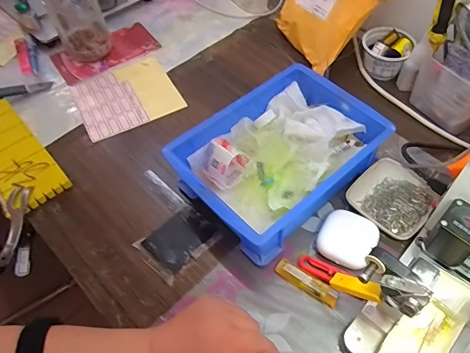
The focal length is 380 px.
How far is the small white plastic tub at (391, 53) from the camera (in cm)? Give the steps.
Endpoints: (385, 26), (385, 81)
Actual size ≈ 9.0 cm
Apparent size = 81 − 26 = 55 px
Depth = focal length × actual size ÷ apparent size = 380 × 9.0 ÷ 55 = 62.2 cm
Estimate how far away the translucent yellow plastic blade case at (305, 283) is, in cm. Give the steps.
Endpoints: (277, 264), (336, 302)
Actual size ≈ 8.1 cm
Apparent size = √((336 − 277)² + (302 − 264)²) = 70 px
Depth = focal length × actual size ÷ apparent size = 380 × 8.1 ÷ 70 = 44.0 cm
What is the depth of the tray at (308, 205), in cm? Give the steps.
Endpoints: (240, 249), (380, 114)
Actual size ≈ 25.5 cm
Apparent size = √((380 − 240)² + (249 − 114)²) = 194 px
Depth = focal length × actual size ÷ apparent size = 380 × 25.5 ÷ 194 = 49.9 cm
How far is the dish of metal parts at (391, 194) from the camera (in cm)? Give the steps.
Endpoints: (361, 174), (423, 224)
Actual size ≈ 10.4 cm
Apparent size = √((423 − 361)² + (224 − 174)²) = 80 px
Depth = focal length × actual size ÷ apparent size = 380 × 10.4 ÷ 80 = 49.4 cm
